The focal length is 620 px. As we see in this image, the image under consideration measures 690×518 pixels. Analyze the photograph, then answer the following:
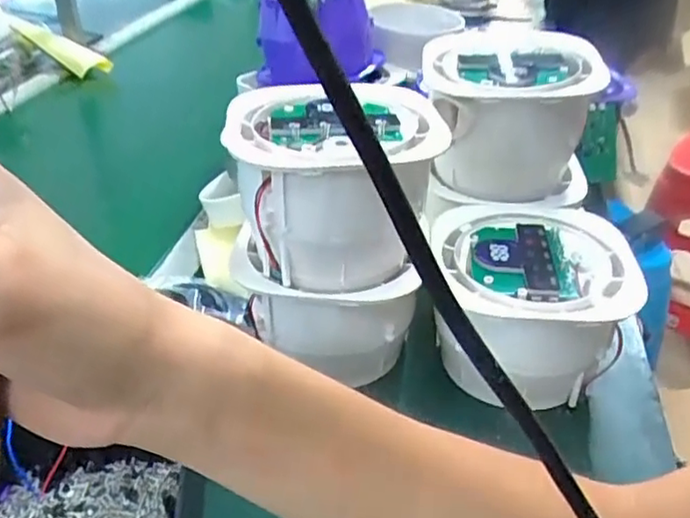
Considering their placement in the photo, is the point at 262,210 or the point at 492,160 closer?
the point at 262,210

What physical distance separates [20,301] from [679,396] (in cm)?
118.7

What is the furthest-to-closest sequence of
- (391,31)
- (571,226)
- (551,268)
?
(391,31) > (571,226) > (551,268)

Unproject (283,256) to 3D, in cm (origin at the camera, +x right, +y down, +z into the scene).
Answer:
(-3.9, -0.1, 39.6)

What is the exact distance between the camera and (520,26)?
1.341 m

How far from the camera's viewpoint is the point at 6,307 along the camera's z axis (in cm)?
12.5

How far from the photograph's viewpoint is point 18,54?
100.8 centimetres

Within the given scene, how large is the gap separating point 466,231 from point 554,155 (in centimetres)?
10.0

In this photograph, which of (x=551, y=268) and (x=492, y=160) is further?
(x=492, y=160)

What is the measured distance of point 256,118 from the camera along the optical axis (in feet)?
1.350

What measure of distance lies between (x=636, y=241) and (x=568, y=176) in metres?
0.719

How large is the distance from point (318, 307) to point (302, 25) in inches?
10.64

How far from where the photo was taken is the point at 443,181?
50.7cm

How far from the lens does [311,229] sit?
14.88 inches

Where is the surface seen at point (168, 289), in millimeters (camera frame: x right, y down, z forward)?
(-150, 26, 530)

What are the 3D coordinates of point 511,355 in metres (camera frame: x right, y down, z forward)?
(0.108, 0.062, 0.404)

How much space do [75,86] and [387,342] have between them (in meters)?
0.806

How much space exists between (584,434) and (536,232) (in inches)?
5.79

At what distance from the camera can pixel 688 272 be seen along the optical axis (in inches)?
69.72

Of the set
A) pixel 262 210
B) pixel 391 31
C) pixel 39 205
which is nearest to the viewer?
pixel 39 205

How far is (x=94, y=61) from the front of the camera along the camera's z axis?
1015mm

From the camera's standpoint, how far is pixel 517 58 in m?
0.494
